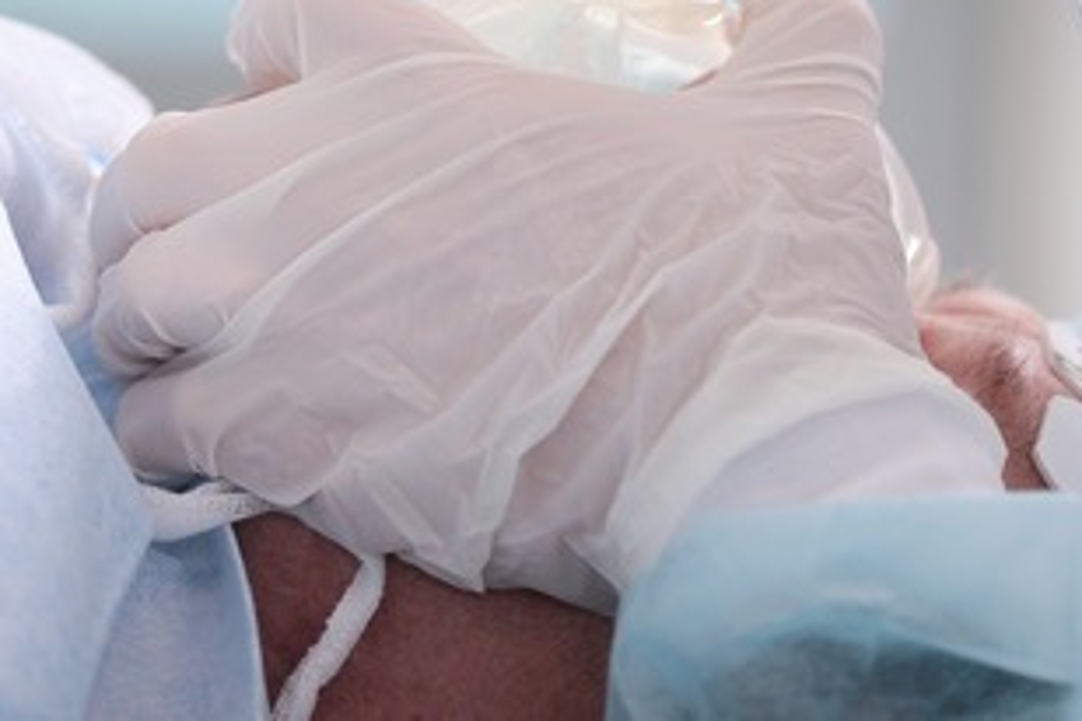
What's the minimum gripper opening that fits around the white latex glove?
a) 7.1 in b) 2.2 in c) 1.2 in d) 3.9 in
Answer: d)
